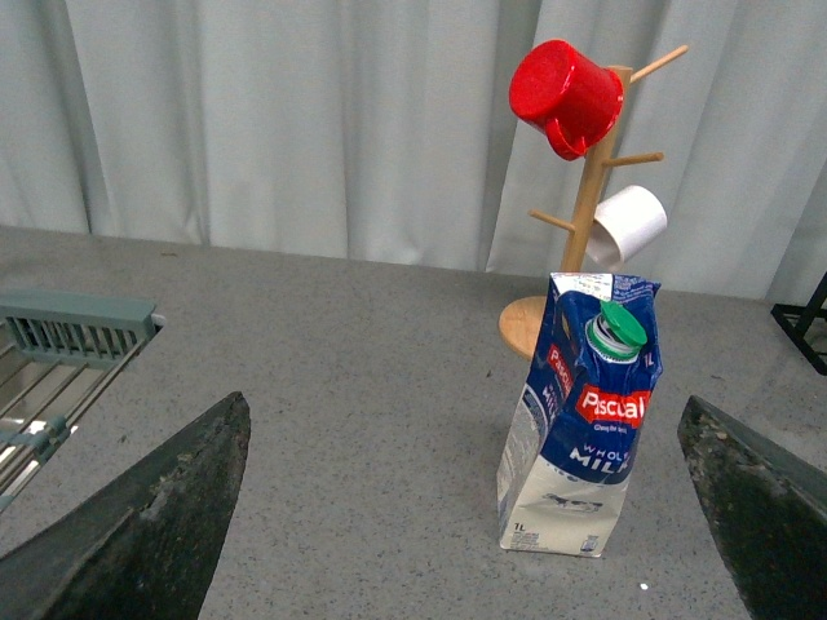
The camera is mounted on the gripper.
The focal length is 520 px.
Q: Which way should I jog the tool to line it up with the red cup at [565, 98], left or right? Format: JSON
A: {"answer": "right"}
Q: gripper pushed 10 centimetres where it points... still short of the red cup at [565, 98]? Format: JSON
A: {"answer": true}
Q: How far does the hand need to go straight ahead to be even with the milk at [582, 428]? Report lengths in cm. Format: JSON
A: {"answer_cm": 13.5}
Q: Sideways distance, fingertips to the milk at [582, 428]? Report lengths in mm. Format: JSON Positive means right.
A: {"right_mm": 82}
